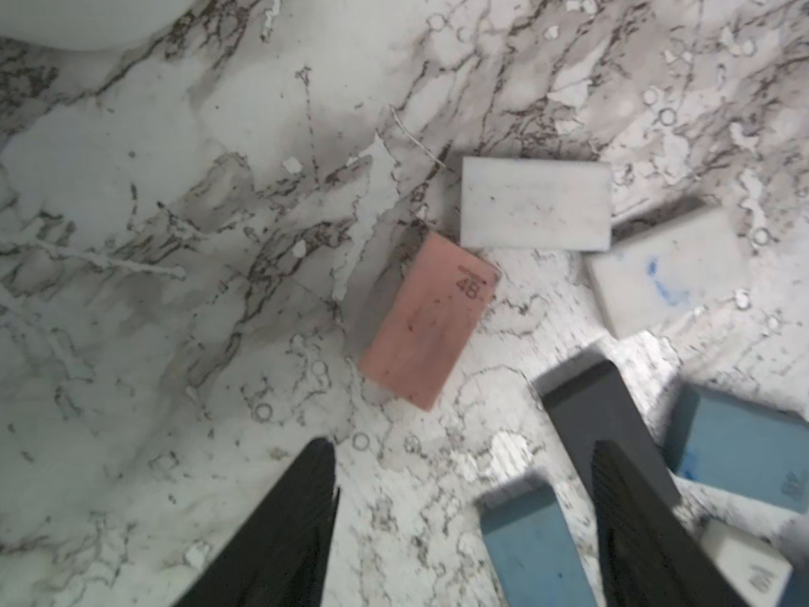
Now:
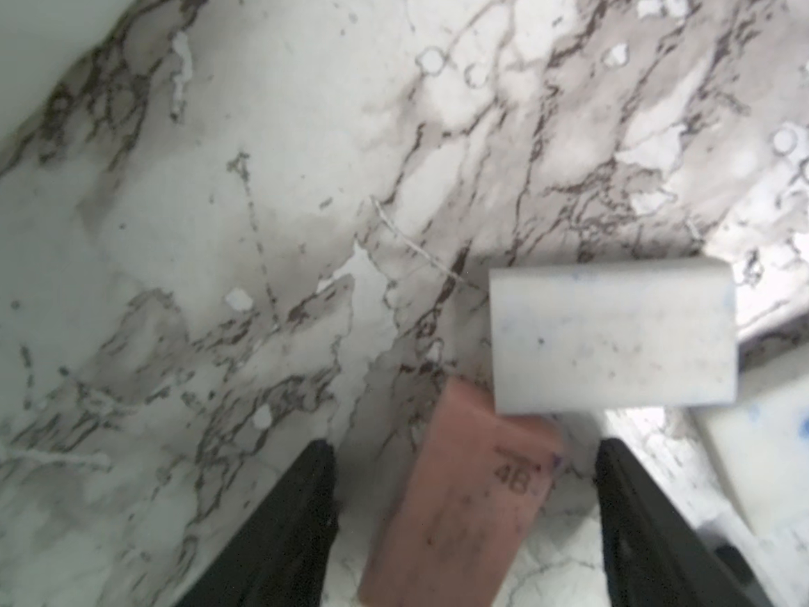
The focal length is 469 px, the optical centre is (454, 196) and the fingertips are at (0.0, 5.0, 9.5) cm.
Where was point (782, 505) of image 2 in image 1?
[636, 319]
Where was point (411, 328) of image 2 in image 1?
[408, 195]
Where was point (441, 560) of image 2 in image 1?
[417, 341]
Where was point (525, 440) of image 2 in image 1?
[478, 264]
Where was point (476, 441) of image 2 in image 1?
[447, 261]
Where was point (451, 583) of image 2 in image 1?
[422, 357]
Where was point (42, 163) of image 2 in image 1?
[166, 58]
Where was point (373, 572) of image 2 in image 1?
[370, 349]
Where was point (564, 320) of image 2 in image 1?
[507, 186]
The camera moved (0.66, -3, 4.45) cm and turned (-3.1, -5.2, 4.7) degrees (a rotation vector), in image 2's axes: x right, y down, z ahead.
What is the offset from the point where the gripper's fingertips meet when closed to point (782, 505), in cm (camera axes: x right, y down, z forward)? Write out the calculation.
Same point in image 1: (636, 319)
Lens distortion: small
With the camera's turn undone = (636, 319) rotated by (3.1, 5.2, -4.7) degrees = (693, 279)
Parallax in y = 279 − 505 = -226 px
Pixels from centre = 279 − 196 = 83 px
Depth = (focal length × move down − pixels from centre × move ahead) ÷ parallax = (469 × (-3) − 83 × 4.45) ÷ (-226) = (-1407 − 369.35) ÷ (-226) = -1776.35 ÷ (-226) = 7.9 cm
Right of the camera ≈ 5.5 cm
Down from the camera ≈ 4.9 cm
Offset = (right, down, depth) − fingertips = (5.5, 4.9, 7.9) − (0.0, 5.0, 9.5) = (5.5, -0.1, -1.6) cm
Would the fingertips close on that exact spot? no
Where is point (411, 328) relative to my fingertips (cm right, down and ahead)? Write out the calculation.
Same point in image 1: (408, 195)
Lens distortion: small
With the camera's turn undone = (408, 195) rotated by (3.1, 5.2, -4.7) degrees = (450, 172)
Parallax in y = 172 − 328 = -156 px
Pixels from centre = 172 − 196 = -24 px
Depth = (focal length × move down − pixels from centre × move ahead) ÷ parallax = (469 × (-3) − (-24) × 4.45) ÷ (-156) = (-1407 − (-106.8)) ÷ (-156) = -1300.2 ÷ (-156) = 8.3 cm
Right of the camera = (x − centre x) × depth ÷ focal length = (411 − 454) × 8.3 ÷ 469 = -0.8 cm
Down from the camera = (y − centre y) × depth ÷ focal length = (328 − 196) × 8.3 ÷ 469 = 2.3 cm
Offset = (right, down, depth) − fingertips = (-0.8, 2.3, 8.3) − (0.0, 5.0, 9.5) = (-0.8, -2.7, -1.2) cm
Would the fingertips close on that exact spot? no
